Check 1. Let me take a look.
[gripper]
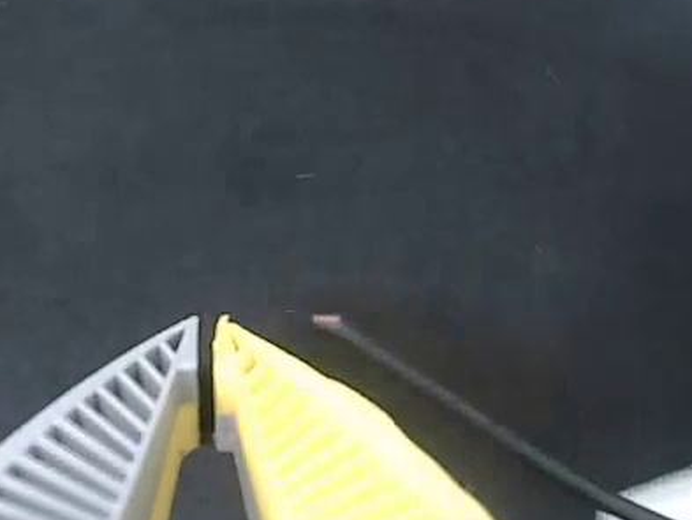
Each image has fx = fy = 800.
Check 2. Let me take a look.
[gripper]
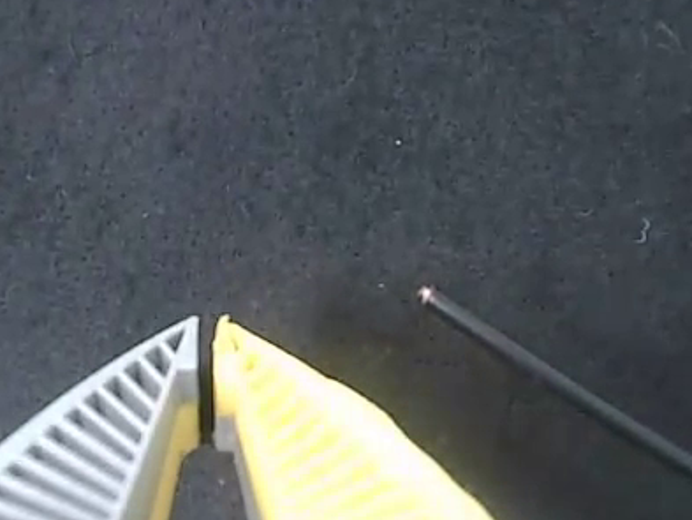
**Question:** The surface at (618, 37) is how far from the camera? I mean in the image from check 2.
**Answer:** 155 mm

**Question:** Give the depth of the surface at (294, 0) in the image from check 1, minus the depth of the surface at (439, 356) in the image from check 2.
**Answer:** 23 mm

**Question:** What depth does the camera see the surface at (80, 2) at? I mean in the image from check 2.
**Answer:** 158 mm

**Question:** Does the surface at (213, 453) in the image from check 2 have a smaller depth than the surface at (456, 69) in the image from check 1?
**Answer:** yes

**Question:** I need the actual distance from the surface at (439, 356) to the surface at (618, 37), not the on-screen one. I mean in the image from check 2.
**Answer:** 68 mm

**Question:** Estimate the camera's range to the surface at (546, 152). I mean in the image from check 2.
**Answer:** 152 mm

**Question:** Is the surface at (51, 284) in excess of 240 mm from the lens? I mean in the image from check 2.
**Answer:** no

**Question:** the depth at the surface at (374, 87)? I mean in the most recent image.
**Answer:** 154 mm

